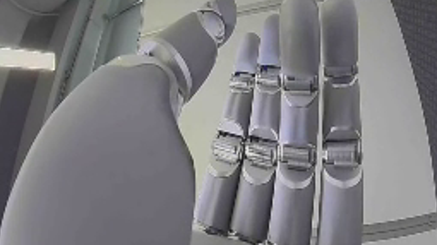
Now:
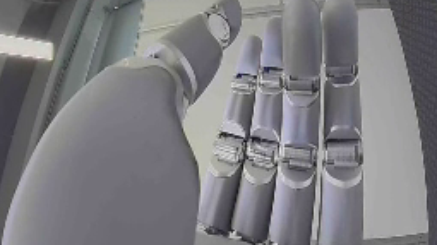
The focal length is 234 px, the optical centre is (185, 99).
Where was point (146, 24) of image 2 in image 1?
[145, 29]
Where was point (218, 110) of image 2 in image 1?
[217, 109]
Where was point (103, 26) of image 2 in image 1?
[103, 34]
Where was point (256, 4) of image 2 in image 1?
[252, 0]
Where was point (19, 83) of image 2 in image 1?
[23, 95]
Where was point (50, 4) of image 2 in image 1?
[50, 15]
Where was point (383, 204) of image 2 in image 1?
[390, 187]
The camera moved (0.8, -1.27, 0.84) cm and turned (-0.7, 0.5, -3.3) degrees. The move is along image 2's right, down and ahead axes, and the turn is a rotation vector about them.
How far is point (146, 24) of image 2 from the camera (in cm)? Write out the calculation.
Match in image 1: (145, 29)
Lens distortion: too large to triangulate
Estimated depth ≈ 132.7 cm
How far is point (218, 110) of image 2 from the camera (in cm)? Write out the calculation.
Match in image 1: (217, 109)
Lens distortion: small
With the camera's turn undone = (217, 109) rotated by (0.7, -0.5, 3.3) degrees = (214, 108)
Disparity in x = 214 − 218 = -4 px, too small to triangulate
Estimated depth ≈ 96.9 cm
